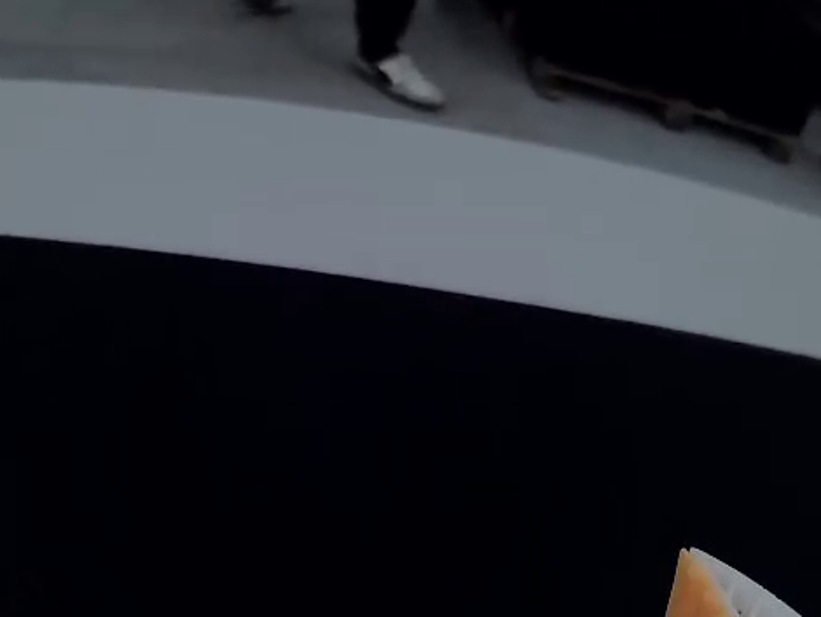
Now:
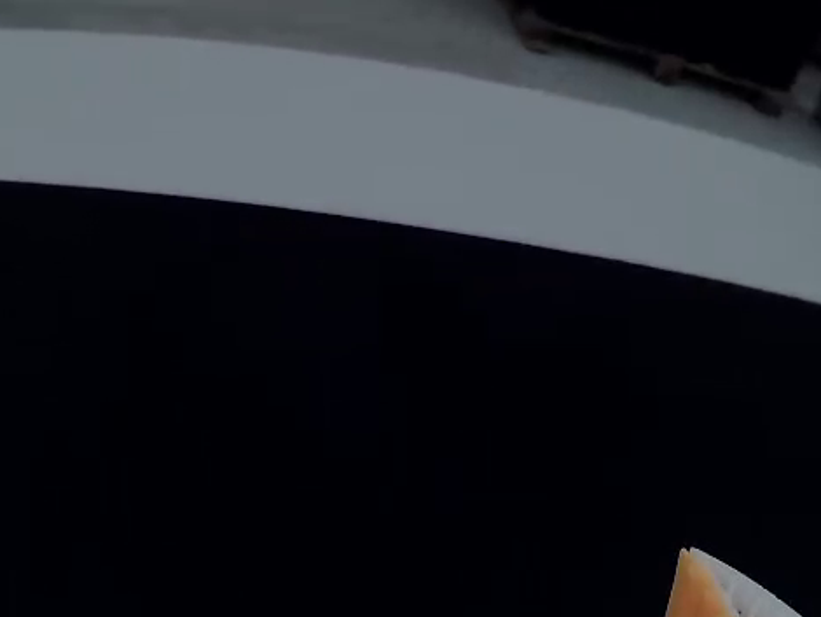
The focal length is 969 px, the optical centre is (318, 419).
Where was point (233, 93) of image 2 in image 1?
[256, 151]
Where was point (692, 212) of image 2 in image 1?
[704, 270]
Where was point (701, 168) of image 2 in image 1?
[712, 225]
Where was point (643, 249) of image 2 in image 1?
[656, 308]
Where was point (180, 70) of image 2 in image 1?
[204, 127]
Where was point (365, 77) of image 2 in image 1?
[385, 136]
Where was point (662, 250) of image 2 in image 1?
[675, 309]
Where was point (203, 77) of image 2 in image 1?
[226, 135]
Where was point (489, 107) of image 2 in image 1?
[507, 166]
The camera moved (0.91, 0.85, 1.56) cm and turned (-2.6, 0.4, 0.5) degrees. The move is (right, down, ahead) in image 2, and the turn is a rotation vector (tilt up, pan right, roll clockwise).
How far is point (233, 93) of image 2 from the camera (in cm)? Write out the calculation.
In image 1: (256, 151)
Lens distortion: too large to triangulate
Depth by eye ≈ 68.5 cm
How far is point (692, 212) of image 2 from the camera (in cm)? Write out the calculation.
In image 1: (704, 270)
Lens distortion: too large to triangulate
Depth by eye ≈ 70.5 cm
